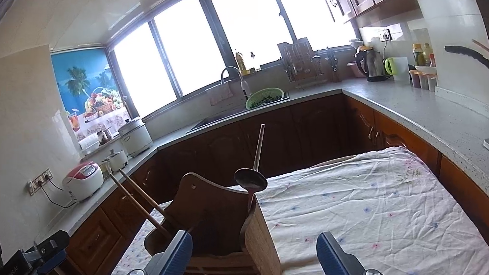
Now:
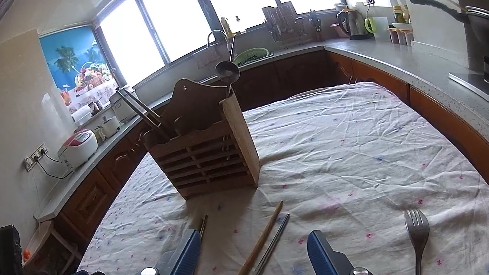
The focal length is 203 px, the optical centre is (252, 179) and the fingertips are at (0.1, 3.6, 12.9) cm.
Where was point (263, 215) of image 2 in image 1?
out of view
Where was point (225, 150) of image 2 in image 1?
out of view
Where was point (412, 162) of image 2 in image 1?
out of view
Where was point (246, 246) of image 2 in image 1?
out of view
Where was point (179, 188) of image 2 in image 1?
out of view
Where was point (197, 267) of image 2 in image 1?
out of view
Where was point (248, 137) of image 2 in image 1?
[272, 253]
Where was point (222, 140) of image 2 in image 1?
[242, 267]
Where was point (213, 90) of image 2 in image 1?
[230, 194]
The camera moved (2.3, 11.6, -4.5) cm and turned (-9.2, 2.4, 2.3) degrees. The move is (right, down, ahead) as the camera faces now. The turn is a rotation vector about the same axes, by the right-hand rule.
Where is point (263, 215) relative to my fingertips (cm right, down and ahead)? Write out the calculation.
Match in image 1: out of view, so can't triangulate
Depth ~ 26.1 cm
Right of the camera = (x - centre x) * depth / focal length = (263 - 252) * 26.1 / 203 = 1.4 cm
Down from the camera = (y - centre y) * depth / focal length = (215 - 179) * 26.1 / 203 = 4.6 cm
Offset = (right, down, depth) - fingertips = (1.4, 4.6, 26.1) - (0.1, 3.6, 12.9) = (1.3, 1.0, 13.2) cm
Between the fingers? no
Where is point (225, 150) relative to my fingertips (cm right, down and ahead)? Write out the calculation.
Match in image 1: out of view, so can't triangulate
Depth ~ 27.5 cm
Right of the camera ~ -3.8 cm
Down from the camera ~ -4.0 cm
Offset = (right, down, depth) - fingertips = (-3.8, -4.0, 27.5) - (0.1, 3.6, 12.9) = (-3.9, -7.6, 14.6) cm
Between the fingers? no
